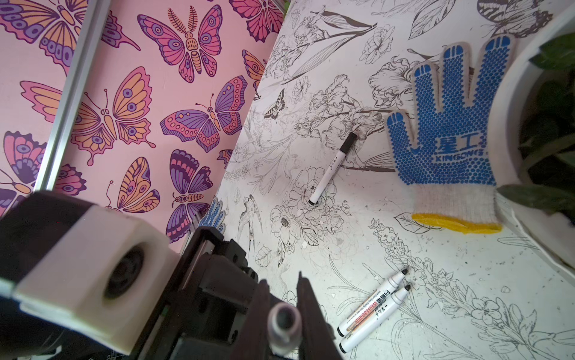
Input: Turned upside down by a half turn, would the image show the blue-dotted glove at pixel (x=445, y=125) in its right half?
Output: no
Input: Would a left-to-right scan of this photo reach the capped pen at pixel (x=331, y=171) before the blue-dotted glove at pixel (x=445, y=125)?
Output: yes
